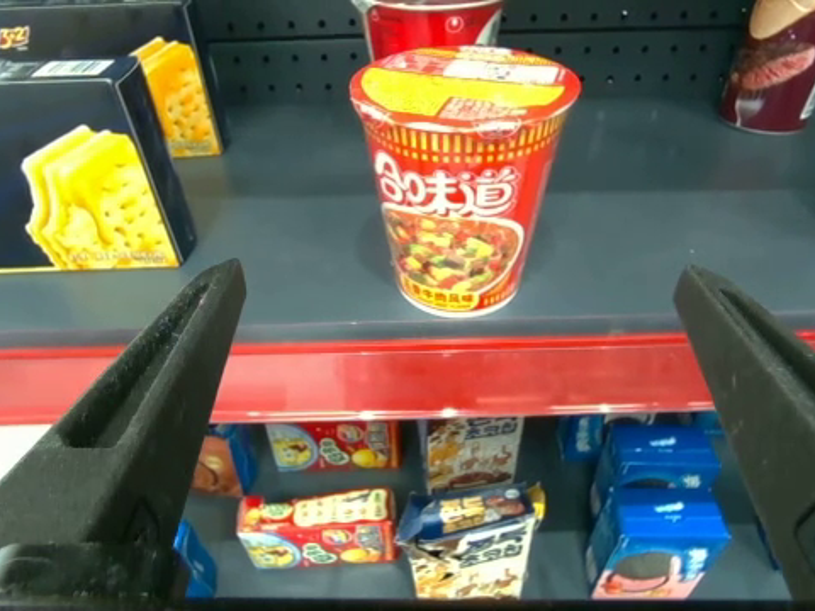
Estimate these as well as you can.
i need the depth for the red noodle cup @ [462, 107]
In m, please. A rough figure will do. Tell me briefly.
The camera is 0.20 m from the red noodle cup @ [462, 107].

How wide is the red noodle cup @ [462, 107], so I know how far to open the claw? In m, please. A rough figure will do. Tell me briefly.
Around 0.07 m across.

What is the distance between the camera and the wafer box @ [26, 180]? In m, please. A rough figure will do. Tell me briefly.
Approximately 0.25 m.

